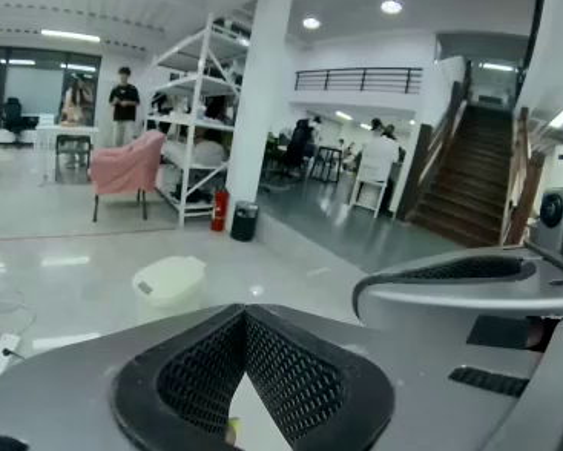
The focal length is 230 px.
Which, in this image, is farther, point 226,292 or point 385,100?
point 385,100

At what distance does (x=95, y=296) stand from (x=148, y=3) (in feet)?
13.662

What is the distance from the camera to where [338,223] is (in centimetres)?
231.2

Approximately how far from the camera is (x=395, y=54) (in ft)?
18.757

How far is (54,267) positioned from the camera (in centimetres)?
103.7

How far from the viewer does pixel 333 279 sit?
5.486 feet

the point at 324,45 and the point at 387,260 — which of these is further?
the point at 324,45

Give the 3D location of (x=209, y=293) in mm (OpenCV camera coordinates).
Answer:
(-427, 426, 1359)

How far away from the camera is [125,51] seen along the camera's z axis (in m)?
3.749

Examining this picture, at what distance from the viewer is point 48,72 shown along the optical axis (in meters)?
2.849

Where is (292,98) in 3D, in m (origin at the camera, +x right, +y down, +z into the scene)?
(0.526, -4.708, 7.956)

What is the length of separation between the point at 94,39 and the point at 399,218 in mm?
6031

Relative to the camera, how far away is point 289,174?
12.884 feet

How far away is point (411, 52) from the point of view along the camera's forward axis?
5.417 metres

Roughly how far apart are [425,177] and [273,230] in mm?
2532

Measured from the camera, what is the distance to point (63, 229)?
4.540 ft

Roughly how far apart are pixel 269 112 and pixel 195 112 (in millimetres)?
676

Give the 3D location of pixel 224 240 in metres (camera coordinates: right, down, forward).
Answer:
(-0.505, 0.138, 2.049)

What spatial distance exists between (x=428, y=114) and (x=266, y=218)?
2.555 meters

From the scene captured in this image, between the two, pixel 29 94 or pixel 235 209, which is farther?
pixel 29 94

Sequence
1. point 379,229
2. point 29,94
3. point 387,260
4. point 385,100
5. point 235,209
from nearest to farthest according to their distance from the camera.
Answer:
point 387,260, point 235,209, point 379,229, point 29,94, point 385,100

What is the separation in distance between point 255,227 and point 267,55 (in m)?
1.586

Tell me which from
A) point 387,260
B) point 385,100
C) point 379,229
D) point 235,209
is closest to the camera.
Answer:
point 387,260
